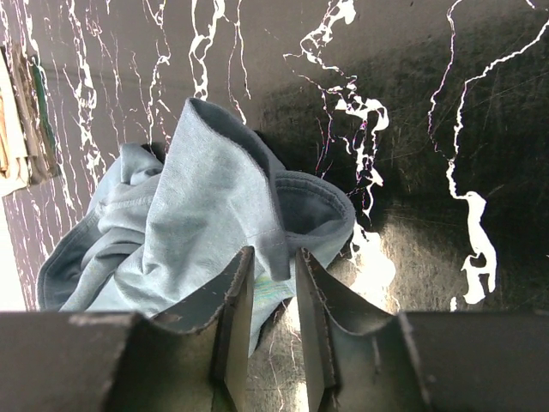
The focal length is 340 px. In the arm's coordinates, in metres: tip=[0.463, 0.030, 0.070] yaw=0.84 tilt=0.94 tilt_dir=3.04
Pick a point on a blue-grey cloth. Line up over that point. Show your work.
Blue-grey cloth: at (165, 227)
Where the gripper would land: (281, 250)
Error right in the picture ~ -0.068 m
Error up in the picture ~ 0.004 m
Picture right, in the arm's axes = (cos(yaw), sin(yaw)) = (cos(0.84), sin(0.84)) = (0.667, 0.745)
Picture up, in the arm's axes = (-sin(yaw), cos(yaw)) = (-0.745, 0.667)
Move = error right * picture right + error up * picture up = -0.068 * (0.667, 0.745) + 0.004 * (-0.745, 0.667) = (-0.048, -0.048) m
Goal = tip + move = (0.463, 0.030) + (-0.048, -0.048) = (0.415, -0.018) m
Distance to move = sqrt((-0.048)**2 + (-0.048)**2) = 0.068 m
Lined up already (within 0.02 m)? 0.068 >= 0.02, so no
